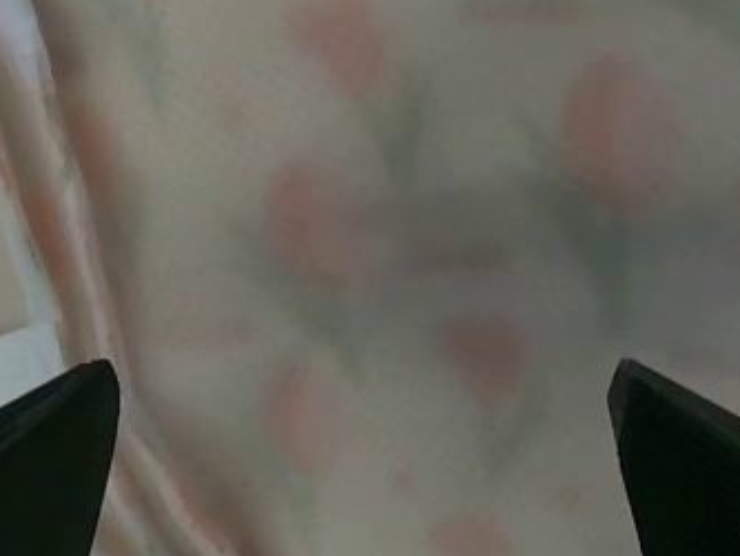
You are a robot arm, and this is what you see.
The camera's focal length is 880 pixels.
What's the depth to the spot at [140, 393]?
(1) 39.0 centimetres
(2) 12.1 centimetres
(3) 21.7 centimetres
3

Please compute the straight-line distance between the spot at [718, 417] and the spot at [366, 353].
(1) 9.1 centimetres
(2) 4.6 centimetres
1

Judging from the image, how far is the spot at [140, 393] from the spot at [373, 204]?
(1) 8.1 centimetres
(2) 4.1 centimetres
1

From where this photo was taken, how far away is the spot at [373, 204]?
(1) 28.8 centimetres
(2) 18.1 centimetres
2

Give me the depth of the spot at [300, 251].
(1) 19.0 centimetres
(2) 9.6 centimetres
1

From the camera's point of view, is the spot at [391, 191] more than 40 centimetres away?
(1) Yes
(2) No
2

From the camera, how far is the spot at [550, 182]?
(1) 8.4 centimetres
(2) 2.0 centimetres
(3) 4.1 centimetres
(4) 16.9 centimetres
4

